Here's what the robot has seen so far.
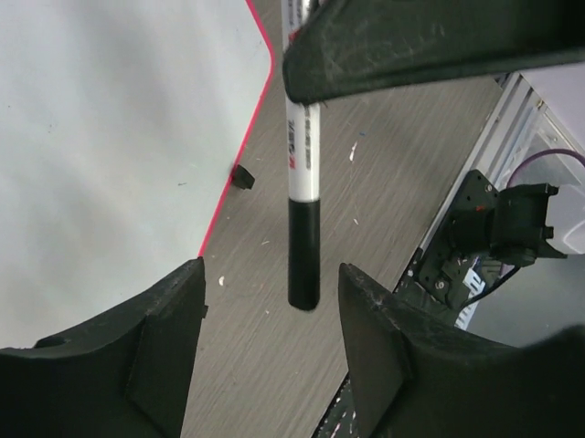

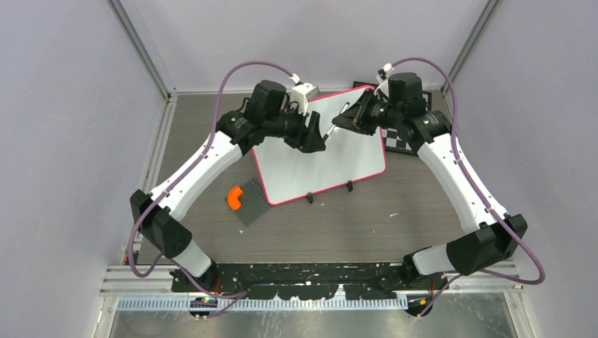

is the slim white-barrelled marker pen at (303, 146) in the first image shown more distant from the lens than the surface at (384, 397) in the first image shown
Yes
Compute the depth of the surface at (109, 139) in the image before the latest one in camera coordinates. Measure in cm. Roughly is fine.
25 centimeters
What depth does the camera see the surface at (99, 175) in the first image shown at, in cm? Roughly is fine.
25 centimeters
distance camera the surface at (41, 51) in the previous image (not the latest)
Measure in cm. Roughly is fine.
20 centimeters
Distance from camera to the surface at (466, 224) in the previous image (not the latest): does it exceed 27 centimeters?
Yes
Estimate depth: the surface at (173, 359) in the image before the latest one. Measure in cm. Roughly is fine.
10 centimeters
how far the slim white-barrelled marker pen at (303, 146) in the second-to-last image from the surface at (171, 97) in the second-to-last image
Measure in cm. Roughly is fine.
21 centimeters
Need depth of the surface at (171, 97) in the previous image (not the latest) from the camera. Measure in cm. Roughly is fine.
30 centimeters
